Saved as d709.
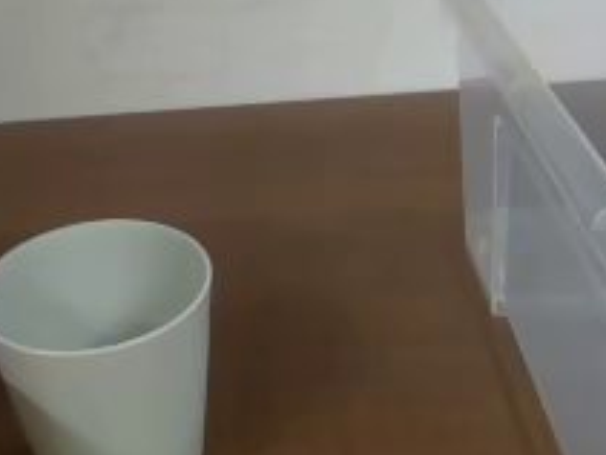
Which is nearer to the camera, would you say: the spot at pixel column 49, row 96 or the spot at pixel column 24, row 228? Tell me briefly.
Going with the spot at pixel column 24, row 228.
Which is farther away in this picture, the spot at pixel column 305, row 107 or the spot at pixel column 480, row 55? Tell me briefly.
Looks like the spot at pixel column 305, row 107.
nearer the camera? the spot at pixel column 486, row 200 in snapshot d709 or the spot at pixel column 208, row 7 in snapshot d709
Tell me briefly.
The spot at pixel column 486, row 200 in snapshot d709 is closest.
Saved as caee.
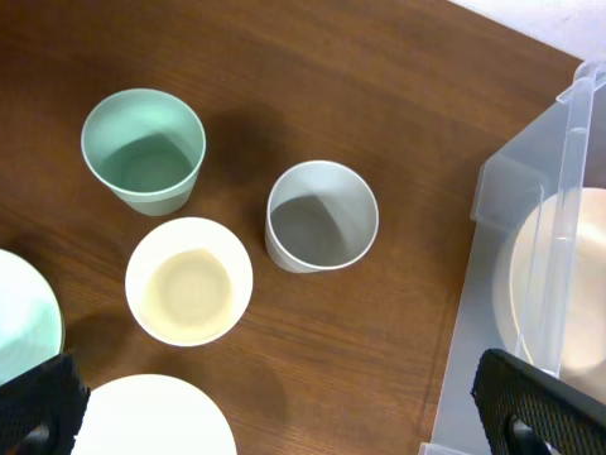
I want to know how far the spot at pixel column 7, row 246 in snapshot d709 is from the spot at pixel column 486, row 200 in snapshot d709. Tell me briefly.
approx 24.6 cm
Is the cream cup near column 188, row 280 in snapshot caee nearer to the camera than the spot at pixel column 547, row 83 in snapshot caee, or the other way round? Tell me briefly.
The cream cup near column 188, row 280 in snapshot caee is closest.
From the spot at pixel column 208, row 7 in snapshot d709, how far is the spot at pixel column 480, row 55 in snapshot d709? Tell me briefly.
roughly 29.1 cm
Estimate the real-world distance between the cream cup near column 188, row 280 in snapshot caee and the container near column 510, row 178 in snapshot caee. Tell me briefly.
Around 28.2 cm.
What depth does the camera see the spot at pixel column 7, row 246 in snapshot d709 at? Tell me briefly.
I'd say 48.1 cm.
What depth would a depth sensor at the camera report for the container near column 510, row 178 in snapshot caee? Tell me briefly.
About 35.5 cm from the camera.
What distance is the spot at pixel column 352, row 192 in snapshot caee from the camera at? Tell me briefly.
About 30.3 cm.
